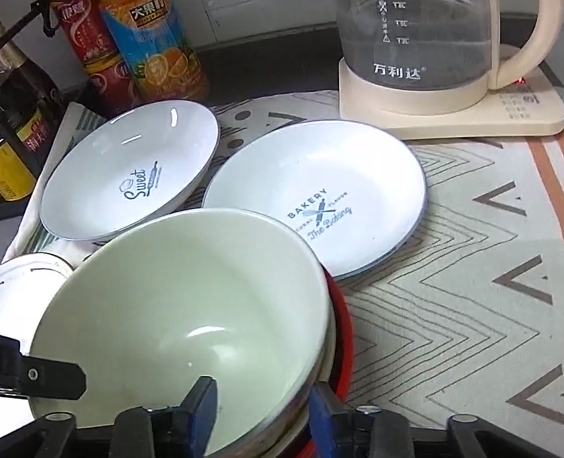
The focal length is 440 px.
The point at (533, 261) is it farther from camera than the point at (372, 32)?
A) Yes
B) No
B) No
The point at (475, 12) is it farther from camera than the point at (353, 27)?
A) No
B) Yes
A) No
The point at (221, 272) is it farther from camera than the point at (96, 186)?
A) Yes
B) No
B) No
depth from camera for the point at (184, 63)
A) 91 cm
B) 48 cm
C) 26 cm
B) 48 cm
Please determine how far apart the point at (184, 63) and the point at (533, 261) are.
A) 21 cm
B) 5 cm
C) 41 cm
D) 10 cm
C) 41 cm
